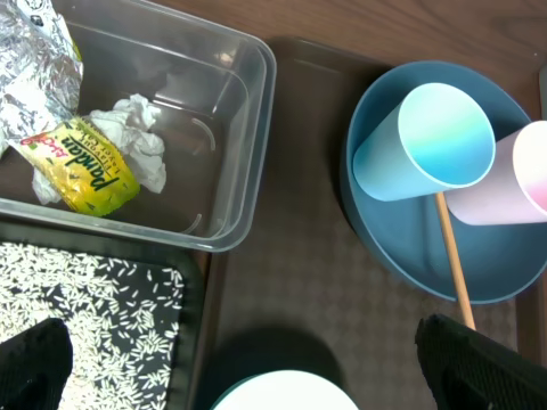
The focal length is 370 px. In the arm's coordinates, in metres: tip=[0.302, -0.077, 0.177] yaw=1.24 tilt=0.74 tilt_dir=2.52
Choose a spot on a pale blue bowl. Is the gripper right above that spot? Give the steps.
Pale blue bowl: pixel (506, 251)
Going straight down, the gripper lands at: (175, 311)
Offset right in the picture ≈ 0.277 m
Offset up in the picture ≈ 0.052 m
Picture right, in the arm's axes = (cos(yaw), sin(yaw)) = (cos(1.24), sin(1.24)) = (0.325, 0.946)
Picture up, in the arm's axes = (-sin(yaw), cos(yaw)) = (-0.946, 0.325)
Move = offset right × picture right + offset up × picture up = 0.277 × (0.325, 0.946) + 0.052 × (-0.946, 0.325) = (0.041, 0.279) m
New position = tip + move = (0.302, -0.077) + (0.041, 0.279) = (0.343, 0.202) m
Length of the move = √(0.041² + 0.279²) = 0.282 m
Lined up (within 0.02 m)? 0.282 ≥ 0.02, so no
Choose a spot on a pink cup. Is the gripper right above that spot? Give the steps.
Pink cup: pixel (539, 186)
Going straight down, the gripper lands at: (175, 311)
Offset right in the picture ≈ 0.276 m
Offset up in the picture ≈ 0.099 m
Picture right, in the arm's axes = (cos(yaw), sin(yaw)) = (cos(1.24), sin(1.24)) = (0.325, 0.946)
Picture up, in the arm's axes = (-sin(yaw), cos(yaw)) = (-0.946, 0.325)
Move = offset right × picture right + offset up × picture up = 0.276 × (0.325, 0.946) + 0.099 × (-0.946, 0.325) = (-0.004, 0.293) m
New position = tip + move = (0.302, -0.077) + (-0.004, 0.293) = (0.298, 0.216) m
Length of the move = √((-0.004)² + 0.293²) = 0.293 m
Lined up (within 0.02 m)? 0.293 ≥ 0.02, so no
